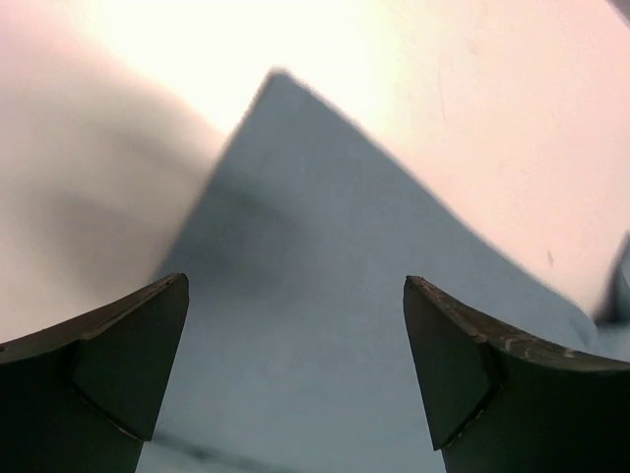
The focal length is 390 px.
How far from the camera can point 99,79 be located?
0.608 feet

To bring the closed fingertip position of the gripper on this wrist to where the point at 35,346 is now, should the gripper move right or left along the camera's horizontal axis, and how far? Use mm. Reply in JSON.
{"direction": "left", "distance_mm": 52}

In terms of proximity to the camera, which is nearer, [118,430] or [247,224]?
[118,430]

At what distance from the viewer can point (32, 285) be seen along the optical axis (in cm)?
20.8

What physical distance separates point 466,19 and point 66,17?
220mm

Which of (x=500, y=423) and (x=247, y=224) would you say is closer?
(x=500, y=423)

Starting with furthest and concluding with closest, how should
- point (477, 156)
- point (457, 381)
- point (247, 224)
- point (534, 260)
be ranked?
point (534, 260)
point (477, 156)
point (247, 224)
point (457, 381)

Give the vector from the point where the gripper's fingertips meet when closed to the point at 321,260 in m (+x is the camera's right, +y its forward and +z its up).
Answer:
(0.012, 0.111, 0.003)

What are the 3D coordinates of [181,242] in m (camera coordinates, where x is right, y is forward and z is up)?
(-0.076, 0.226, -0.001)

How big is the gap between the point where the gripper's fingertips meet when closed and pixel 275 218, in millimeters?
97

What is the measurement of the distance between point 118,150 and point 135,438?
14.7cm

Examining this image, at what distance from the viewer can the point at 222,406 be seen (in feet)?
0.89

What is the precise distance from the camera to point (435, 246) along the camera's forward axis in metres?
0.29

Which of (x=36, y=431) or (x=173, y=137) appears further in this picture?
(x=173, y=137)

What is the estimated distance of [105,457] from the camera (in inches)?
3.58

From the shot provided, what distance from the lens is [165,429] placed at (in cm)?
26.3

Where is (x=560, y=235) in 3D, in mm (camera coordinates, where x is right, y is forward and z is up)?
(215, 329, 5)

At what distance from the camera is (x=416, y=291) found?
129 mm

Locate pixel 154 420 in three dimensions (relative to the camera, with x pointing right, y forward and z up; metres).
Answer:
(-0.050, 0.119, -0.056)

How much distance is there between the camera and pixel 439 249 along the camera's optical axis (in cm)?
29.0

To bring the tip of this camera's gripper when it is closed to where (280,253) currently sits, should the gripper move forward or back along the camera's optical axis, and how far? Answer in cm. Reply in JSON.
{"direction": "forward", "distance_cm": 9.9}

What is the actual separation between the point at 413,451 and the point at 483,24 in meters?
0.35

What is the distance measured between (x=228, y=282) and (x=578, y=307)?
1.114 ft

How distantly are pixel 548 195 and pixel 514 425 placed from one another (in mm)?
296

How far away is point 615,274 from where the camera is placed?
0.37m

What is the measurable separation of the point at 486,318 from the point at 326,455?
0.28m

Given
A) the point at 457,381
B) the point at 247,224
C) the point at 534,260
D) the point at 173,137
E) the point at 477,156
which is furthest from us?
the point at 534,260
